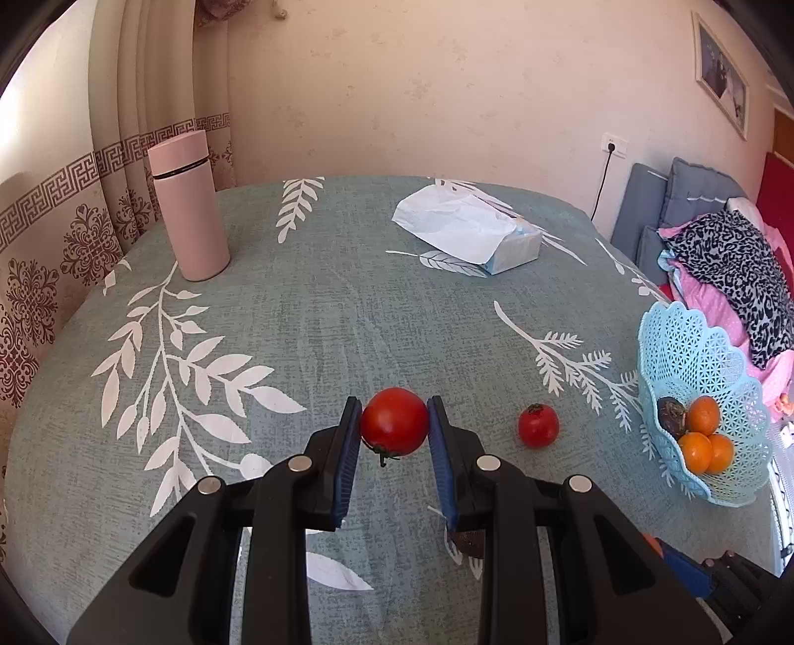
Scrolling through this picture from its upper end, which of the pink flask or the tomato at (395, 421) do you come across first?
Answer:
the pink flask
Taking min over x of the image's centre point and the pink flask, which would be picked, the centre or the object?
Answer:
the object
Starting at the pink flask and applying the offset to the tomato at (395, 421) twice, on which side of the tomato at (395, 421) do you land, right or left?
Answer:
right
